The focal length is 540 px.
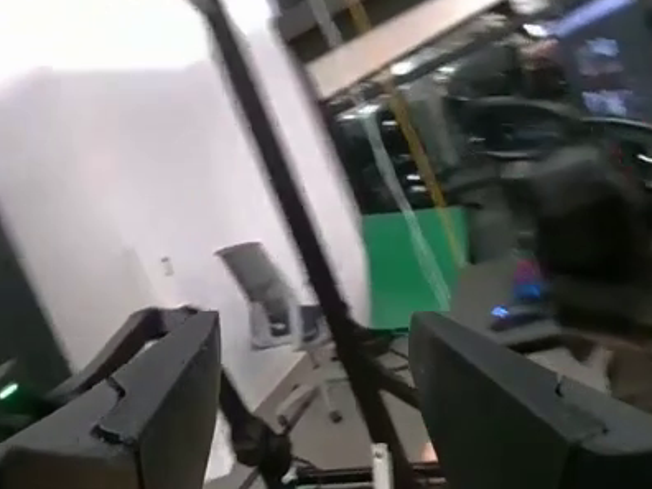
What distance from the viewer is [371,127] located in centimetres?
416.7

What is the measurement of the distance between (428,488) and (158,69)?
3.278 metres

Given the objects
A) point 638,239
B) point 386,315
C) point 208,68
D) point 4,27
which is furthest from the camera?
point 386,315

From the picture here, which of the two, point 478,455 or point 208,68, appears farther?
point 208,68

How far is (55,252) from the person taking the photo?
316.1 centimetres

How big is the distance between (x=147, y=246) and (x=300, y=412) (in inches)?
58.21

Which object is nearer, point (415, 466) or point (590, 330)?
point (590, 330)

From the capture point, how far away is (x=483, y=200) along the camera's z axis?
419.7 cm

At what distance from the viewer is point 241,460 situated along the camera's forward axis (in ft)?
3.063

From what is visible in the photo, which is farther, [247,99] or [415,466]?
[415,466]

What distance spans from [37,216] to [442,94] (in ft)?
9.633

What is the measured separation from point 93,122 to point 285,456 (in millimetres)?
2739

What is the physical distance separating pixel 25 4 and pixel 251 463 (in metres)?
3.151

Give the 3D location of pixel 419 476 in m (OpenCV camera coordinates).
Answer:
(0.153, 0.388, 0.912)

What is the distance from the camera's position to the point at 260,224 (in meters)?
3.744

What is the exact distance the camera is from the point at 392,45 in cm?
394.2

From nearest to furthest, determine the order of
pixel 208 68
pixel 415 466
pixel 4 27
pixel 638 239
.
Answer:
pixel 638 239 → pixel 415 466 → pixel 4 27 → pixel 208 68

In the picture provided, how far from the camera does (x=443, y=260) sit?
13.440 ft

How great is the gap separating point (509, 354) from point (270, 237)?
3694 mm

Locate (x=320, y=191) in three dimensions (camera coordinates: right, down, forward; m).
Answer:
(-0.055, -0.404, 4.086)

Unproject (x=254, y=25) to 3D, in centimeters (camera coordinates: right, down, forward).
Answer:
(-52.6, -159.2, 381.2)

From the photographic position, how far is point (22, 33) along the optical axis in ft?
9.722

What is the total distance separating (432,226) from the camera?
13.370ft
